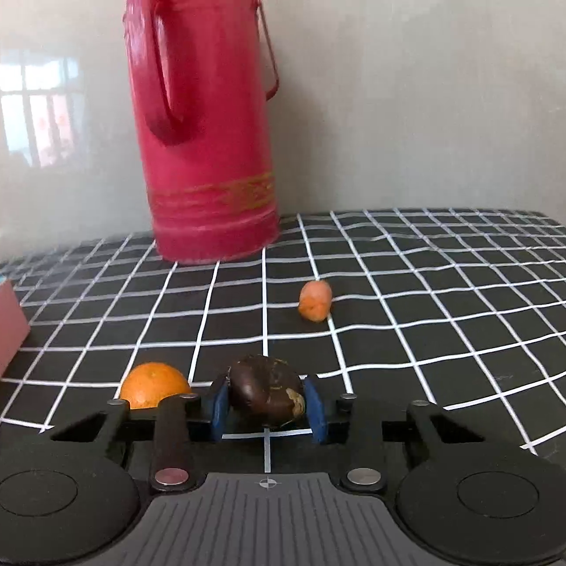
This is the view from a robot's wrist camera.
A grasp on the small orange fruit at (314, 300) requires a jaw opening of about 2.3 centimeters.
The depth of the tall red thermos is 27.0 centimeters.
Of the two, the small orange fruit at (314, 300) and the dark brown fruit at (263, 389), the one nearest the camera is the dark brown fruit.
